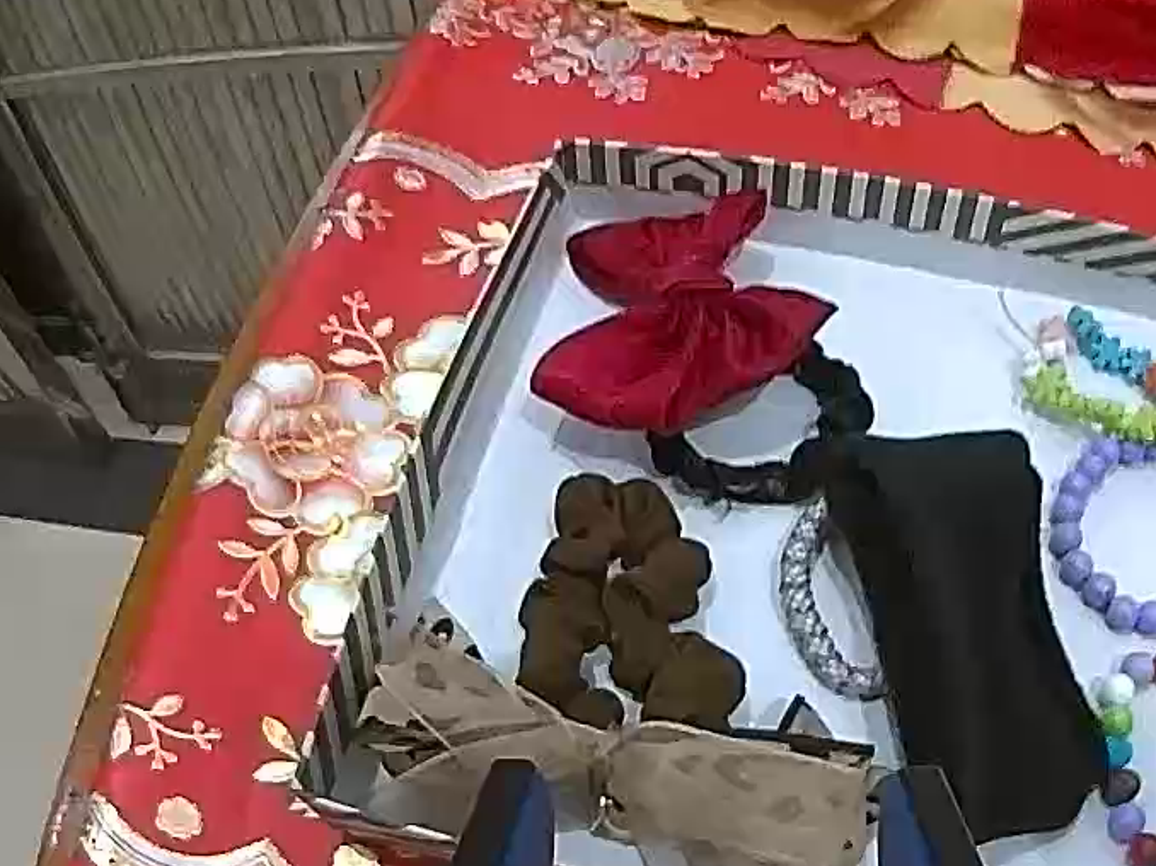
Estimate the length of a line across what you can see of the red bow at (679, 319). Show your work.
Physical size: about 7.5 cm
Endpoints: (544, 352), (803, 290)
Size in the image = sqrt((803 - 544)^2 + (352 - 290)^2) = 266 px
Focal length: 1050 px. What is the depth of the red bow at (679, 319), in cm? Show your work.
Distance from the camera = focal length * physical size / size in the image = 1050 * 7.5 / 266 = 29.6 cm
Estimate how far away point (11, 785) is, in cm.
106.4
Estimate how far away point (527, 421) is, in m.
0.31
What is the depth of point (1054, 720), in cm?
23.8
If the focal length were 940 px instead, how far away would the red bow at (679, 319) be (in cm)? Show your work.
Distance from the camera = focal length * physical size / size in the image = 940 * 7.5 / 266 = 26.5 cm
